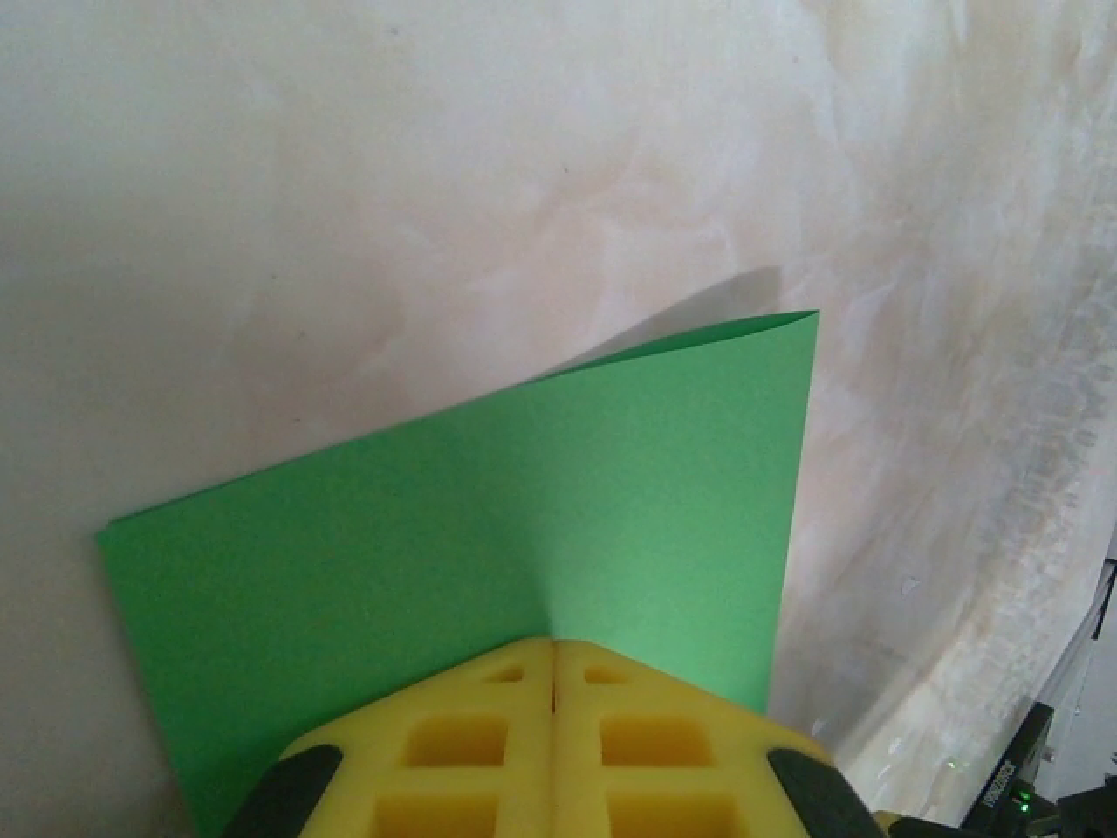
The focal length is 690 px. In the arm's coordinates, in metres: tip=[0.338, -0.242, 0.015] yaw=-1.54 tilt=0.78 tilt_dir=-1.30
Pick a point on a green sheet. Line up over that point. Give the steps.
Green sheet: pixel (603, 501)
Going straight down, the gripper lands at: (544, 670)
Gap right in the picture ≈ 0.008 m
Gap up in the picture ≈ 0.024 m
Picture right, in the arm's axes = (cos(yaw), sin(yaw)) = (cos(-1.54), sin(-1.54)) = (0.031, -1.000)
Picture up, in the arm's axes = (-sin(yaw), cos(yaw)) = (1.000, 0.031)
Move = gap right × picture right + gap up × picture up = 0.008 × (0.031, -1.000) + 0.024 × (1.000, 0.031) = (0.024, -0.007) m
Target = tip + move = (0.338, -0.242) + (0.024, -0.007) = (0.362, -0.249) m
Length of the move = √(0.024² + (-0.007)²) = 0.025 m
Lined up before moving (within 0.02 m)? 0.025 ≥ 0.02, so no
